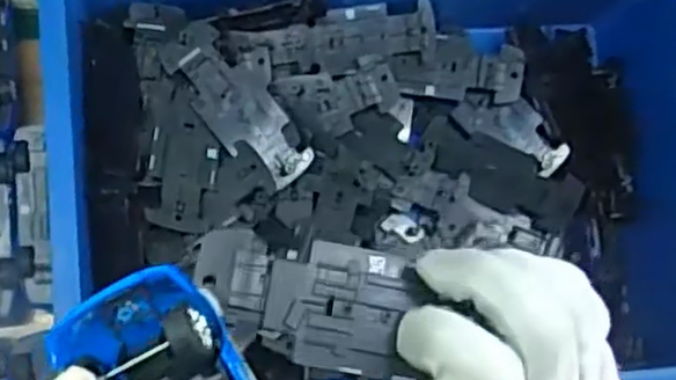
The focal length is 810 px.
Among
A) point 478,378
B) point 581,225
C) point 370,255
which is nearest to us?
point 478,378

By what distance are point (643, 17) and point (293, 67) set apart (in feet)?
0.853

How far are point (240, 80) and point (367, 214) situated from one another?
0.474 ft

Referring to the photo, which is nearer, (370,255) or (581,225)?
(370,255)

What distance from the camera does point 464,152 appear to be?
2.129 ft

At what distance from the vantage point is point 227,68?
0.569 m

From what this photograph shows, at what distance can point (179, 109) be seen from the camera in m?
0.560

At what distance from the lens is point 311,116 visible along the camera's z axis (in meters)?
0.609

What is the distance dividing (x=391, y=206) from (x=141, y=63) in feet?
0.715

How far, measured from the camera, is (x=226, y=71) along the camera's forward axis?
1.868ft

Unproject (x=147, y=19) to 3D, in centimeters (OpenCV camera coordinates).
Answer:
(-13.5, -11.9, 57.3)

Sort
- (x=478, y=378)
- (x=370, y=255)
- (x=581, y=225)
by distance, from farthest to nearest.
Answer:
1. (x=581, y=225)
2. (x=370, y=255)
3. (x=478, y=378)

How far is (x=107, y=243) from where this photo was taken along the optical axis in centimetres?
52.9

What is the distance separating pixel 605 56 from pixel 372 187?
21.9cm

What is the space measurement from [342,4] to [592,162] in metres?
0.247

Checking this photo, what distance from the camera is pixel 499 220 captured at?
649mm

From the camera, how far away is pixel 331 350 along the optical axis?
0.992 ft

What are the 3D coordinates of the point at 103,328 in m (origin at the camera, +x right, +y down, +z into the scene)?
(-0.080, 0.047, 0.267)

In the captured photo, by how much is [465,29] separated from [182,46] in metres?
0.236

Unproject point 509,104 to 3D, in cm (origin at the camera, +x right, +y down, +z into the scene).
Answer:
(12.8, -6.3, 64.3)

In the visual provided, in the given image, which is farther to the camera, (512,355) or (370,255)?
(370,255)

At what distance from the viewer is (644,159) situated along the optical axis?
63.9 centimetres

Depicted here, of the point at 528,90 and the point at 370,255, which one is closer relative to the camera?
the point at 370,255
